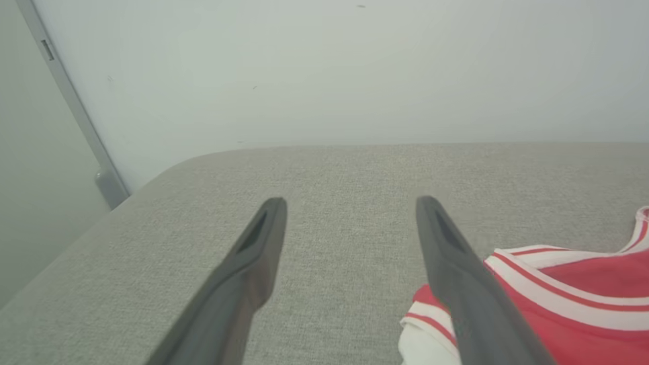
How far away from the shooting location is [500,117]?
54.7 centimetres

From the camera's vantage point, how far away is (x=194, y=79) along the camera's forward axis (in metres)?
0.66

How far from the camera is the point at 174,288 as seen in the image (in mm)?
272

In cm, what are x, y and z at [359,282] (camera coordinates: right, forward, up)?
(2.5, 23.8, -7.3)

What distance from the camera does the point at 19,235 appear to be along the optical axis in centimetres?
63.4

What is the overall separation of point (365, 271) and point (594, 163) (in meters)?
0.29

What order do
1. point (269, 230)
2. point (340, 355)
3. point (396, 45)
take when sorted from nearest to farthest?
1. point (269, 230)
2. point (340, 355)
3. point (396, 45)

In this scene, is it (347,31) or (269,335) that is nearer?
(269,335)

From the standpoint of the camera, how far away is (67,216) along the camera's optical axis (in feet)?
2.40

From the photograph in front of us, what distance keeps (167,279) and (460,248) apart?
26.7cm

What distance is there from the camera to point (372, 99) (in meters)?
0.59

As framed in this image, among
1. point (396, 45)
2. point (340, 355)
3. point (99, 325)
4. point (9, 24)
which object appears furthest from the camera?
point (9, 24)

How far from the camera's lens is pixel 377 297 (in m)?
0.23

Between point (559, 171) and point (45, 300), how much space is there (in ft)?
1.64

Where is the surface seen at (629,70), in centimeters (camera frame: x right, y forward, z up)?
(48.1, 45.7, 17.8)

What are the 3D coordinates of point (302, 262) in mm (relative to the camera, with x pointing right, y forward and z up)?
(-18, 266, -64)

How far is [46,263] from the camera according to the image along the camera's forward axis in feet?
2.23

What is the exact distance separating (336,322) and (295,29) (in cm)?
49.5

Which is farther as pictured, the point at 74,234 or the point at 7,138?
the point at 74,234

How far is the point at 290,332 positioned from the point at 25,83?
2.388 ft

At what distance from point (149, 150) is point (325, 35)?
48.7cm

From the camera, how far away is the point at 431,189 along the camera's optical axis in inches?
12.75

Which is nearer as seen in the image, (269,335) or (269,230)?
(269,230)
